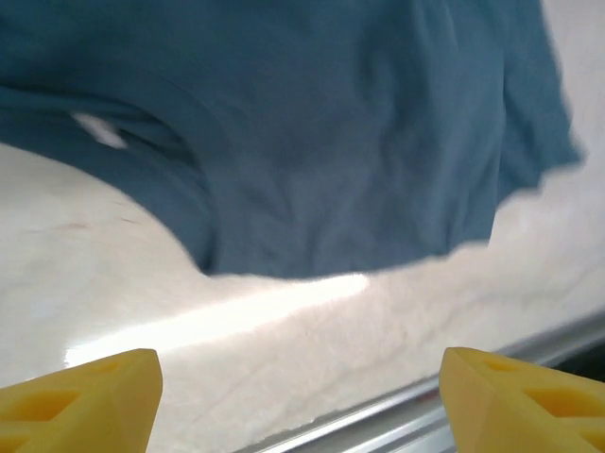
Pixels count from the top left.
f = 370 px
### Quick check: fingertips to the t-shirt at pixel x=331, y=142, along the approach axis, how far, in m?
0.144 metres

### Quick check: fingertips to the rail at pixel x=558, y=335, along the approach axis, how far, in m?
0.178 metres

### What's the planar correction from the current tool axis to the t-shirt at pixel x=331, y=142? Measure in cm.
Right: 1.9 centimetres and up: 2.4 centimetres

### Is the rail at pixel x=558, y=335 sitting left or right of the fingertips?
Right

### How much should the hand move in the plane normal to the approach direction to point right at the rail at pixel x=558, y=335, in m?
Right: 0.227 metres and down: 0.153 metres

